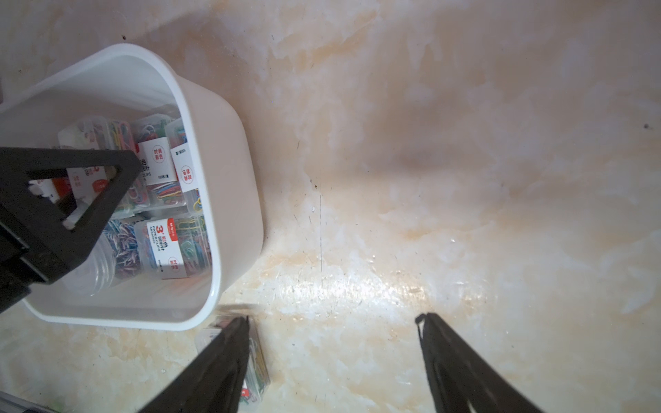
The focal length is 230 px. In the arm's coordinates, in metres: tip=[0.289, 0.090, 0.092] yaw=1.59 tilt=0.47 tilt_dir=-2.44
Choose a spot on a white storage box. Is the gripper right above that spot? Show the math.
White storage box: pixel (125, 85)
Going straight down, the gripper lands at: (368, 263)
Error right in the picture ≈ -0.163 m
Error up in the picture ≈ 0.119 m
Picture right, in the arm's axes = (cos(yaw), sin(yaw)) = (cos(1.59), sin(1.59)) = (-0.019, 1.000)
Picture up, in the arm's axes = (-sin(yaw), cos(yaw)) = (-1.000, -0.019)
Move = error right × picture right + error up × picture up = -0.163 × (-0.019, 1.000) + 0.119 × (-1.000, -0.019) = (-0.116, -0.165) m
Target = tip + move = (0.289, 0.090) + (-0.116, -0.165) = (0.173, -0.075) m
Length of the move = √((-0.116)² + (-0.165)²) = 0.202 m
Lined up (within 0.02 m)? 0.202 ≥ 0.02, so no
